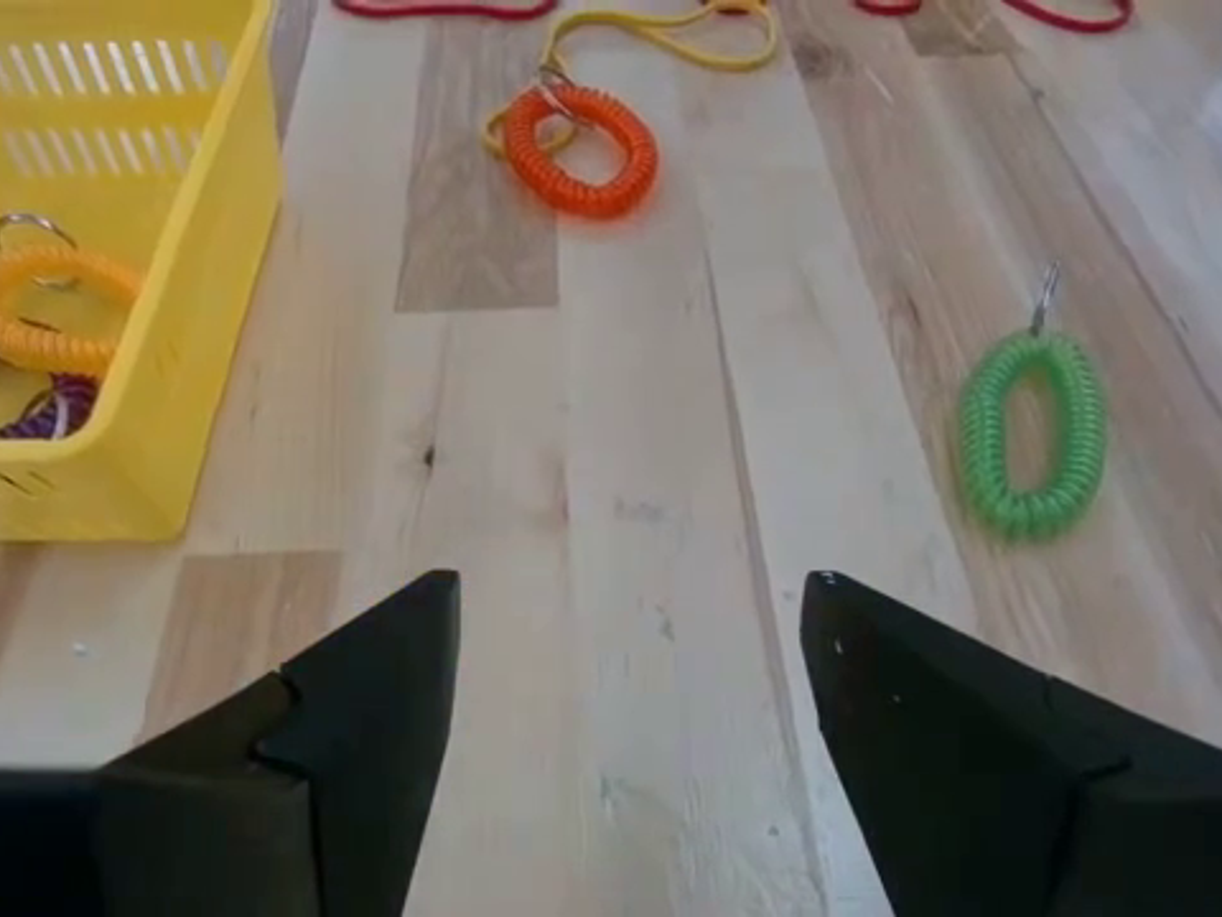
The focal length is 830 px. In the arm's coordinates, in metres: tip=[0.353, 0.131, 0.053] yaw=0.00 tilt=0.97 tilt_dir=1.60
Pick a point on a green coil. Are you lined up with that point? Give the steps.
Green coil: at (1024, 513)
Going straight down, the gripper lands at: (621, 749)
Error right in the image ≈ 0.094 m
Error up in the image ≈ 0.051 m
Image right, in the arm's axes = (cos(yaw), sin(yaw)) = (cos(0.00), sin(0.00)) = (1.000, 0.000)
Image up, in the arm's axes = (-sin(yaw), cos(yaw)) = (0.000, 1.000)
Move = error right × image right + error up × image up = 0.094 × (1.000, 0.000) + 0.051 × (0.000, 1.000) = (0.094, 0.051) m
New position = tip + move = (0.353, 0.131) + (0.094, 0.051) = (0.447, 0.182) m
Distance to move = √(0.094² + 0.051²) = 0.107 m
Lined up (within 0.02 m)? 0.107 ≥ 0.02, so no
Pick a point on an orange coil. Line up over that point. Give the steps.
Orange coil: at (599, 202)
Going straight down, the gripper lands at: (621, 749)
Error right in the image ≈ 0.000 m
Error up in the image ≈ 0.157 m
Image right, in the arm's axes = (cos(yaw), sin(yaw)) = (cos(0.00), sin(0.00)) = (1.000, 0.000)
Image up, in the arm's axes = (-sin(yaw), cos(yaw)) = (0.000, 1.000)
Move = error right × image right + error up × image up = 0.000 × (1.000, 0.000) + 0.157 × (0.000, 1.000) = (0.000, 0.157) m
New position = tip + move = (0.353, 0.131) + (0.000, 0.157) = (0.353, 0.288) m
Distance to move = √(0.000² + 0.157²) = 0.157 m
Already lined up (within 0.02 m)? 0.157 ≥ 0.02, so no
